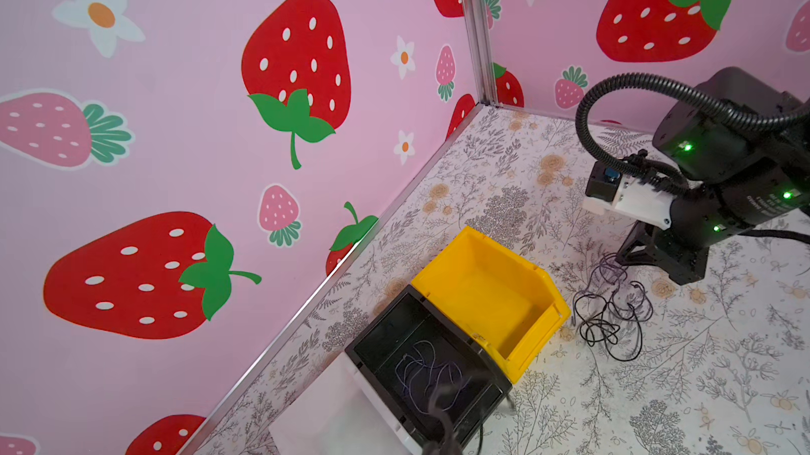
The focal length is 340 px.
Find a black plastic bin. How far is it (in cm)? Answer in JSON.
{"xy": [383, 329], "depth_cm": 45.8}
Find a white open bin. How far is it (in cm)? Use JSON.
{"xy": [334, 435], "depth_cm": 46.2}
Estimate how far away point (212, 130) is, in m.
0.423
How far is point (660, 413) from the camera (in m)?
0.377
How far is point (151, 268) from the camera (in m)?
0.422
